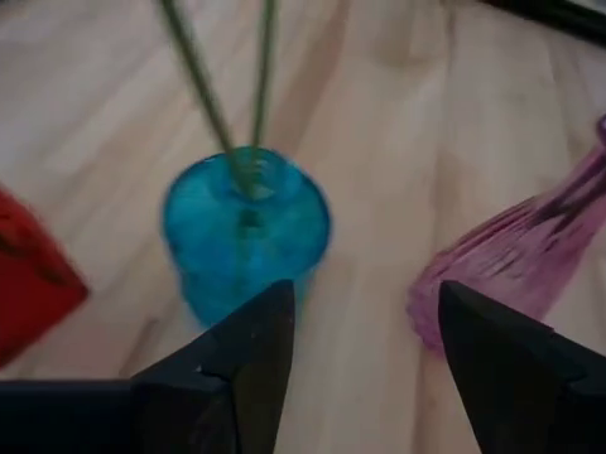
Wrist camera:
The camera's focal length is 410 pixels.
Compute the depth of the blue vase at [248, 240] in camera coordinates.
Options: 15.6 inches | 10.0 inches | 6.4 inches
6.4 inches

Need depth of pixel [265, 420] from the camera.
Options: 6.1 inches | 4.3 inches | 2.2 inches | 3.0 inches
3.0 inches

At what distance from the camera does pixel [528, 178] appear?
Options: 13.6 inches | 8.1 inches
13.6 inches

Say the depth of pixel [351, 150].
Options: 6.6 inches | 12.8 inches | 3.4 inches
12.8 inches

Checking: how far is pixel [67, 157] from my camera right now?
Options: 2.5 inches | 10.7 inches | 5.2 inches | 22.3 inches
10.7 inches

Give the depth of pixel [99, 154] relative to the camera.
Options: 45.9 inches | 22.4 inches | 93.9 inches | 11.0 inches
11.0 inches

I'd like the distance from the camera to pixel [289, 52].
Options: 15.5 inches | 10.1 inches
15.5 inches

